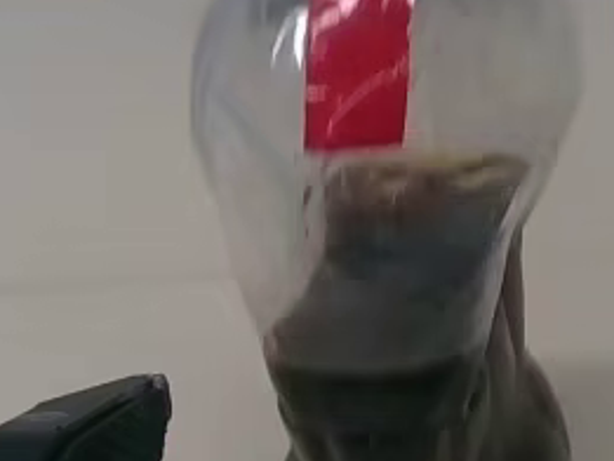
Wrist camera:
Report the depth value at the surface at (394, 321). [cm] Tell me briefly. It's 12 centimeters away.
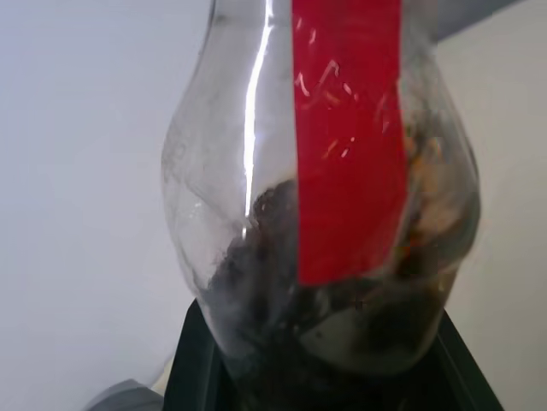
Report the depth value at the surface at (468, 383). [cm] Tell me briefly. It's 6 centimeters away.
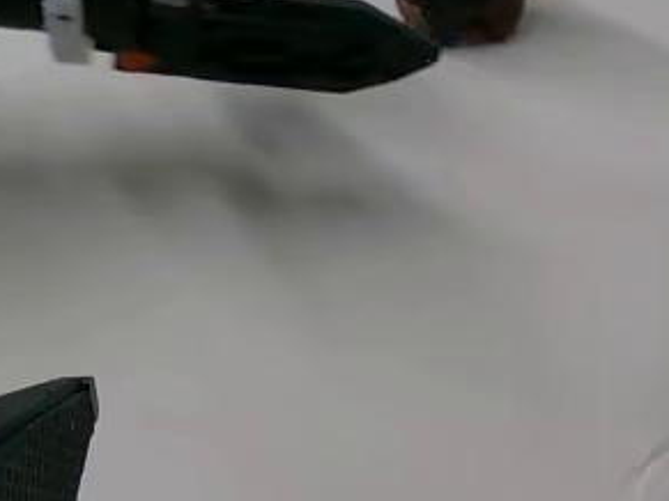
Report the depth value at the surface at (465, 230). [cm] Tell me briefly. It's 30 centimeters away.
